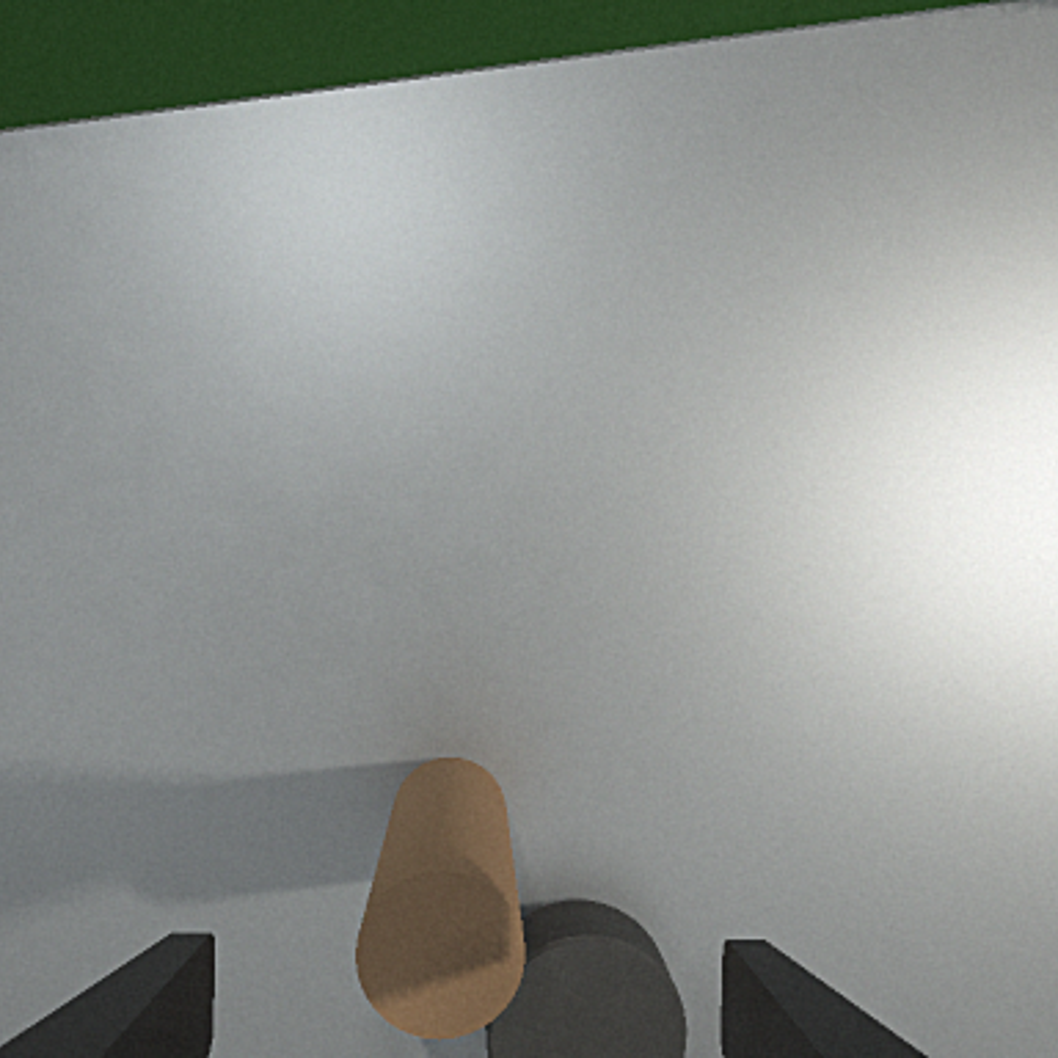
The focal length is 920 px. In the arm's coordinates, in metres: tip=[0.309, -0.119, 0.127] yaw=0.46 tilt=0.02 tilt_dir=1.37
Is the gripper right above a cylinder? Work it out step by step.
Cylinder: pixel (442, 905)
Where the gripper would land: (469, 888)
Gap right in the picture ≈ -0.005 m
Gap up in the picture ≈ -0.003 m
Picture right, in the arm's axes = (cos(yaw), sin(yaw)) = (cos(0.46), sin(0.46)) = (0.896, 0.444)
Picture up, in the arm's axes = (-sin(yaw), cos(yaw)) = (-0.444, 0.896)
Move = gap right × picture right + gap up × picture up = -0.005 × (0.896, 0.444) + (-0.003) × (-0.444, 0.896) = (-0.003, -0.005) m
New position = tip + move = (0.309, -0.119) + (-0.003, -0.005) = (0.306, -0.124) m
Distance to move = √((-0.003)² + (-0.005)²) = 0.006 m
Lined up (within 0.02 m)? 0.006 < 0.02, so yes
